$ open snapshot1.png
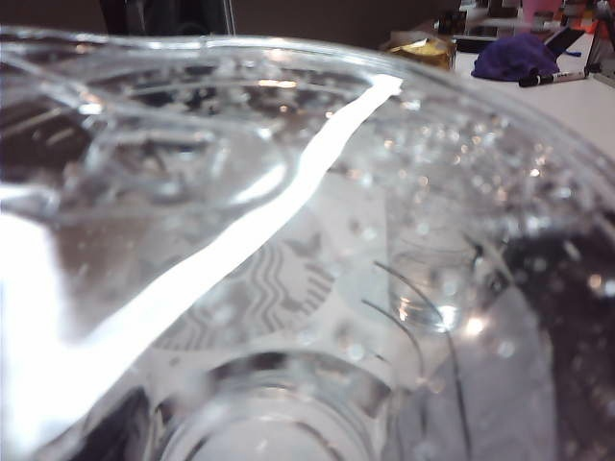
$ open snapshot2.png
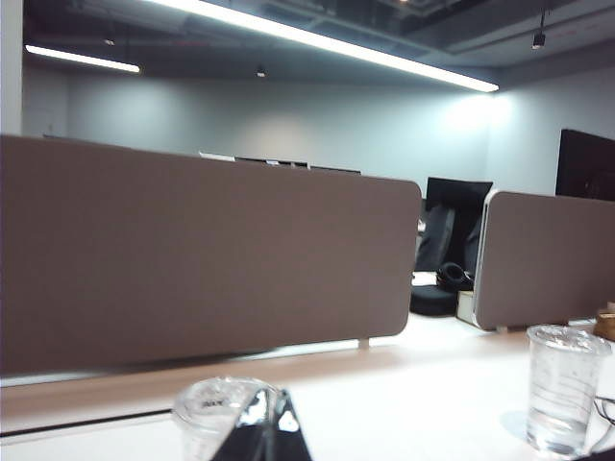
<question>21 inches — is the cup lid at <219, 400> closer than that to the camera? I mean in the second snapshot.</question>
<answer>Yes</answer>
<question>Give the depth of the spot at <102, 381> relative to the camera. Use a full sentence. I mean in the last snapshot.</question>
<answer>The distance from the camera to the spot at <102, 381> is 25.9 inches.</answer>
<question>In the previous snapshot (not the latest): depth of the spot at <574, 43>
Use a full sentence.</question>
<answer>The distance from the camera to the spot at <574, 43> is 41.4 inches.</answer>
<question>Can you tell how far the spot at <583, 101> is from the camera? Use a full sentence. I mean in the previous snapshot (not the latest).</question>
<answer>The depth at the spot at <583, 101> is 28.6 inches.</answer>
